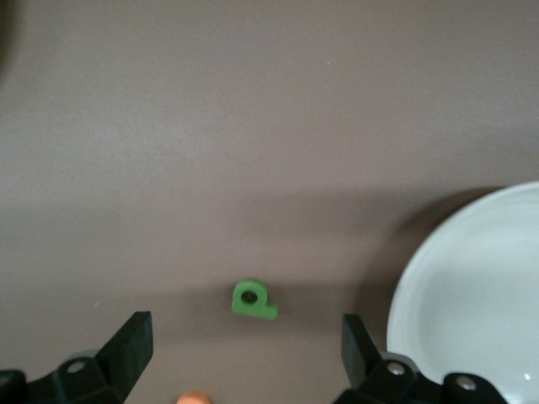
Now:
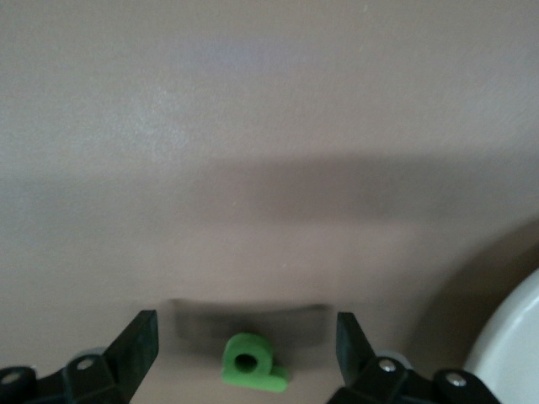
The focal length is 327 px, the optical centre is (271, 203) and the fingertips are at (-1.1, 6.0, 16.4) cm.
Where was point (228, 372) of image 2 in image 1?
[237, 303]
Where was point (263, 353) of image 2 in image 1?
[261, 291]
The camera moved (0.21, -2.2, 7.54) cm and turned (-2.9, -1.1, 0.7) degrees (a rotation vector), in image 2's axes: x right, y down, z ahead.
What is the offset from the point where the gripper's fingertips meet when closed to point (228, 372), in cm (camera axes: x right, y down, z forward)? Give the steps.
In image 1: (237, 303)
Lens distortion: small
With the camera's turn undone = (237, 303) rotated by (2.9, 1.1, -0.7) degrees = (245, 285)
Parallax in y = 285 - 372 = -87 px
Pixels from centre = 285 - 203 = 82 px
Depth = (focal length * move down - pixels from centre * move ahead) / parallax = (327 * (-2.2) - 82 * 7.54) / (-87) = (-719.4 - 618.28) / (-87) = -1337.68 / (-87) = 15.4 cm
Right of the camera = (x - centre x) * depth / focal length = (228 - 271) * 15.4 / 327 = -2.0 cm
Down from the camera = (y - centre y) * depth / focal length = (372 - 203) * 15.4 / 327 = 8.0 cm
Offset = (right, down, depth) - fingertips = (-2.0, 8.0, 15.4) - (-1.1, 6.0, 16.4) = (-0.9, 2.0, -1.0) cm
Would closing now pinch that exact spot? no
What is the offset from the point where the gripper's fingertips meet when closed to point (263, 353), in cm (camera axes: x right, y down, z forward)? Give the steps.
In image 1: (261, 291)
Lens distortion: small
With the camera's turn undone = (261, 291) rotated by (2.9, 1.1, -0.7) degrees = (268, 274)
Parallax in y = 274 - 353 = -79 px
Pixels from centre = 274 - 203 = 71 px
Depth = (focal length * move down - pixels from centre * move ahead) / parallax = (327 * (-2.2) - 71 * 7.54) / (-79) = (-719.4 - 535.34) / (-79) = -1254.74 / (-79) = 15.9 cm
Right of the camera = (x - centre x) * depth / focal length = (263 - 271) * 15.9 / 327 = -0.4 cm
Down from the camera = (y - centre y) * depth / focal length = (353 - 203) * 15.9 / 327 = 7.3 cm
Offset = (right, down, depth) - fingertips = (-0.4, 7.3, 15.9) - (-1.1, 6.0, 16.4) = (0.7, 1.3, -0.5) cm
Would closing now pinch that exact spot? maybe
